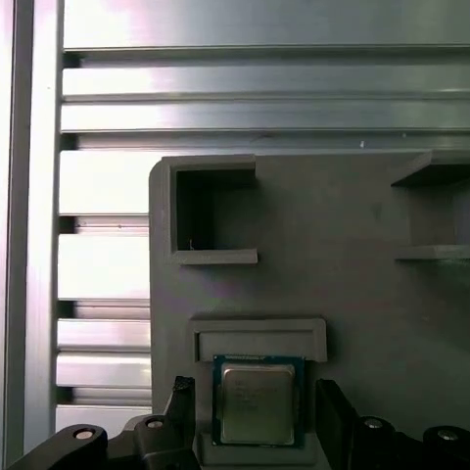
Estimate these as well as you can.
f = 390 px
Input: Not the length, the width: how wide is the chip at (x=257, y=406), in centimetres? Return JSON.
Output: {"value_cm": 3.5}
